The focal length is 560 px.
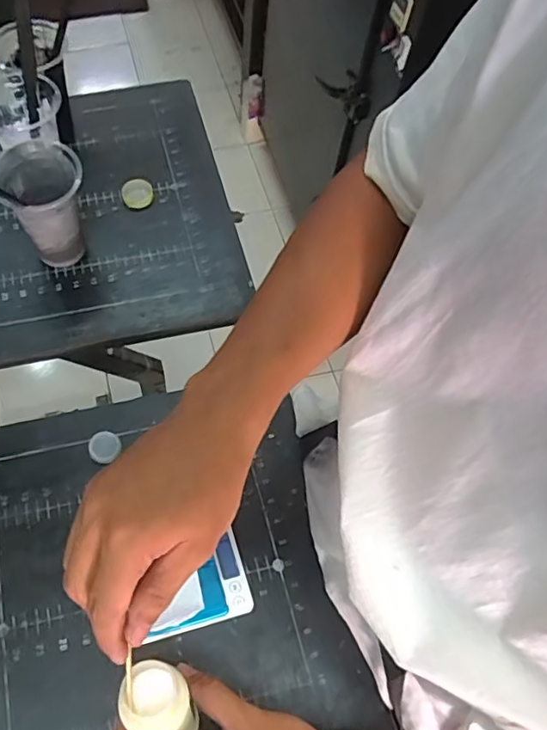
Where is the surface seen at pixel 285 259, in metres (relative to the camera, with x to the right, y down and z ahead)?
(0.006, -0.070, 0.396)

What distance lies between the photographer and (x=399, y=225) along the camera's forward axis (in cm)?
38.7

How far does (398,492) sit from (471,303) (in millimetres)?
125

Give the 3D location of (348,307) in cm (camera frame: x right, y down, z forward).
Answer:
(4.7, -3.6, 38.7)

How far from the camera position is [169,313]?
0.619m

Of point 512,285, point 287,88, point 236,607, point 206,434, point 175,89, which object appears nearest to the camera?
point 512,285

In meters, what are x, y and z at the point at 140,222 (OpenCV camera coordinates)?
(-0.163, -0.168, 0.677)

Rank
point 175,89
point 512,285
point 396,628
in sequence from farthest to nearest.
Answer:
point 175,89
point 396,628
point 512,285

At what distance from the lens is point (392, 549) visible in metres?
0.349

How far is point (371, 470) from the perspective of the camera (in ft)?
1.191

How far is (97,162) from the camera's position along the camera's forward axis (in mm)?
707

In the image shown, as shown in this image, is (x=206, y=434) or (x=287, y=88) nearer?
(x=206, y=434)

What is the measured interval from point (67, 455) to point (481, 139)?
0.429 meters

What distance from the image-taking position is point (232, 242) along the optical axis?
26.47 inches

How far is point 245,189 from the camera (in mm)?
1708

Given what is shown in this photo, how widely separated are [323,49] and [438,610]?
5.450 feet

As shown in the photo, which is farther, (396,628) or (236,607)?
(236,607)

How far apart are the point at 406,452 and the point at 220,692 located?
0.642ft

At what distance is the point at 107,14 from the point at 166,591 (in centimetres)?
224.6

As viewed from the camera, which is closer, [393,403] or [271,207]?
[393,403]

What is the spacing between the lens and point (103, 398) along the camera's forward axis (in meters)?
1.312

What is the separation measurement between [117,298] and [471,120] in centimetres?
42.5

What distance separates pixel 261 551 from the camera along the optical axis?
20.01 inches
